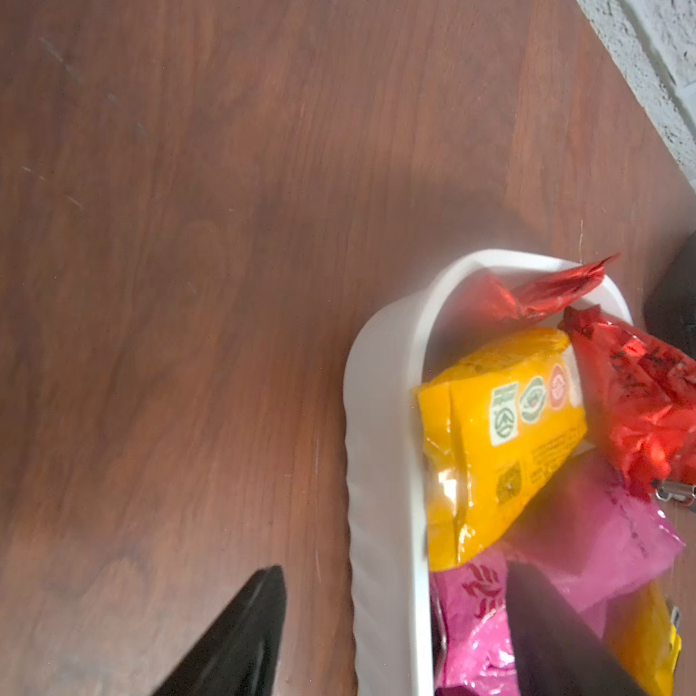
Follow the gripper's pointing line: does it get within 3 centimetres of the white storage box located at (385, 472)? Yes.
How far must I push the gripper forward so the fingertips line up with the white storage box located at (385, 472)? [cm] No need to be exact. 4
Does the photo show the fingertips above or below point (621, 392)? Below.
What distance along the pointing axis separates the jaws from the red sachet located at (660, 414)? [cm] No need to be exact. 7
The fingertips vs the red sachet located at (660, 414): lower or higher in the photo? Lower.
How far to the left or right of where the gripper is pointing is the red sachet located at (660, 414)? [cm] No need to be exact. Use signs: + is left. -11
